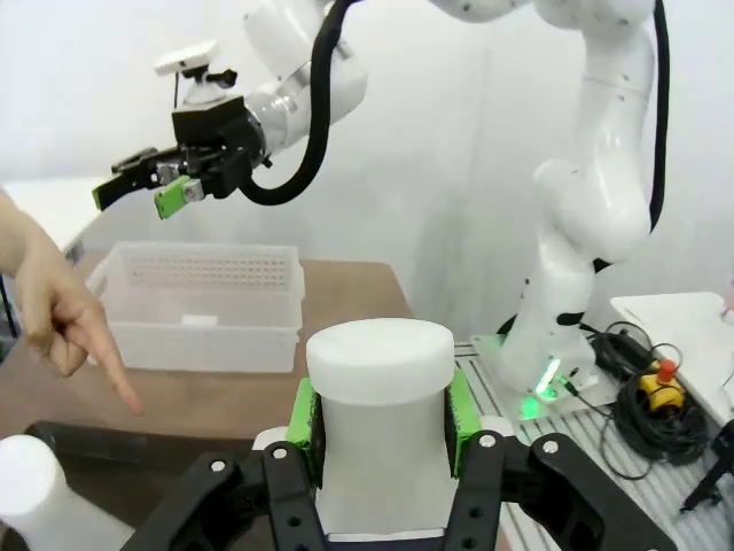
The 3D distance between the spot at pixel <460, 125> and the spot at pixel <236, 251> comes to 100.6 cm.
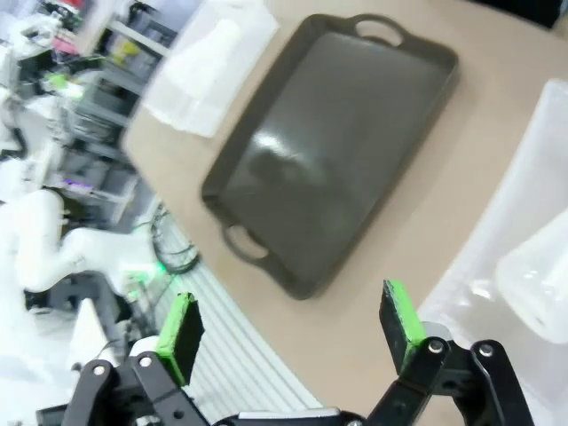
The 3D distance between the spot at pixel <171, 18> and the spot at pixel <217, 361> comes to 343.3 cm.
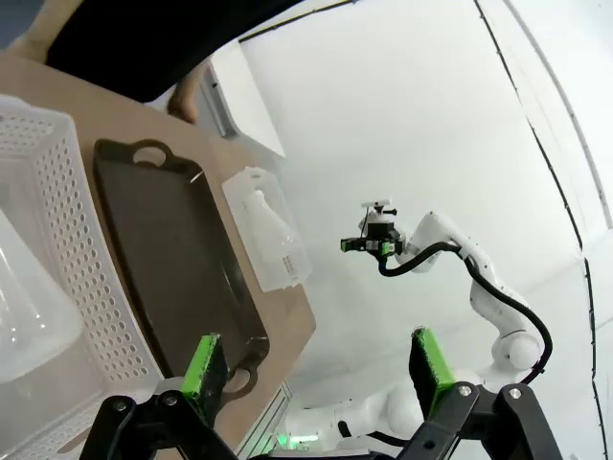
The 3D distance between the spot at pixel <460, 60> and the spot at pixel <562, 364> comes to 170.9 cm.
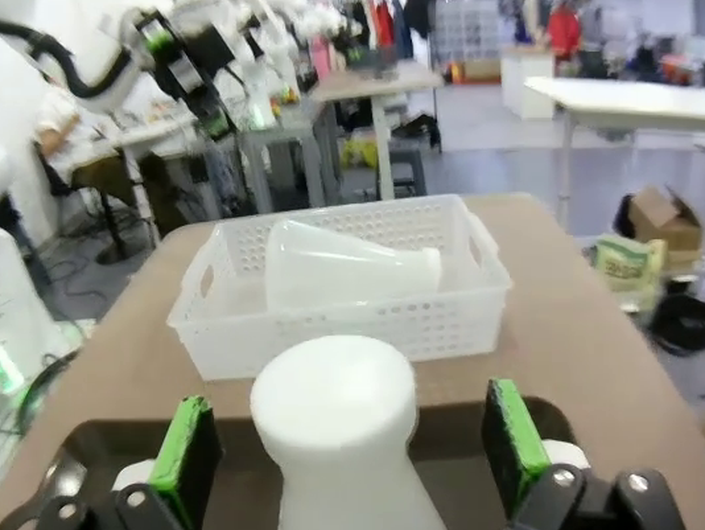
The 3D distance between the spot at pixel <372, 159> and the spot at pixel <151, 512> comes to 380.0 cm.
